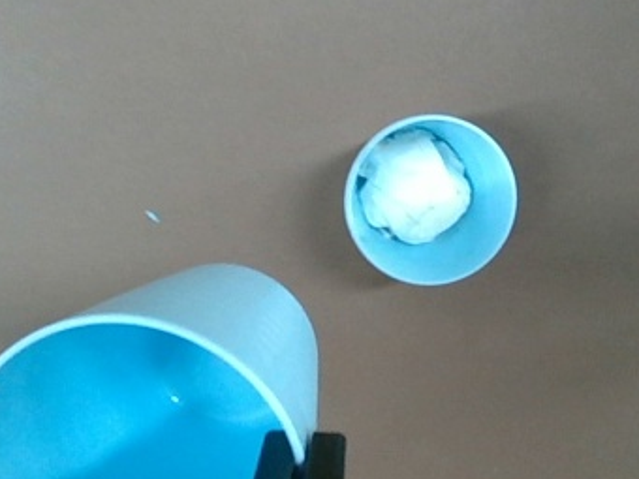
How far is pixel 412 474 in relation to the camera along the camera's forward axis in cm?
43.6

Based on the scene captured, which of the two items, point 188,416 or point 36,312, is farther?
point 36,312

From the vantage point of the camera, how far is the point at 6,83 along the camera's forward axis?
1.267ft

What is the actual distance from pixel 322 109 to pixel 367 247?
8.6cm

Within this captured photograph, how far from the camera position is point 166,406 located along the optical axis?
0.221 m

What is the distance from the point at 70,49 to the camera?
383mm

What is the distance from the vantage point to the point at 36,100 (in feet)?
1.274

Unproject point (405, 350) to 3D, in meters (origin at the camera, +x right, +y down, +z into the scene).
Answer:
(0.050, 0.064, 0.420)

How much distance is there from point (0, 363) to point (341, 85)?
269 millimetres

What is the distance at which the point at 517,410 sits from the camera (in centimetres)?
42.9

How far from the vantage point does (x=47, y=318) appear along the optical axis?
1.355 ft

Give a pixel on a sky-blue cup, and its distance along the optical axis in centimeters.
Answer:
[128, 425], 20.9 centimeters

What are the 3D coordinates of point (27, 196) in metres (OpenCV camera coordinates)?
(-0.157, -0.023, 0.398)

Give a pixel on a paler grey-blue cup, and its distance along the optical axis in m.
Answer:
(491, 203), 0.343 m

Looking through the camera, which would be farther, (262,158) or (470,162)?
(262,158)

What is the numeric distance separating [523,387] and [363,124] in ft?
0.593

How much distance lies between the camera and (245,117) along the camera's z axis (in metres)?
0.391

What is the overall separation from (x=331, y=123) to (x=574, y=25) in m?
0.141
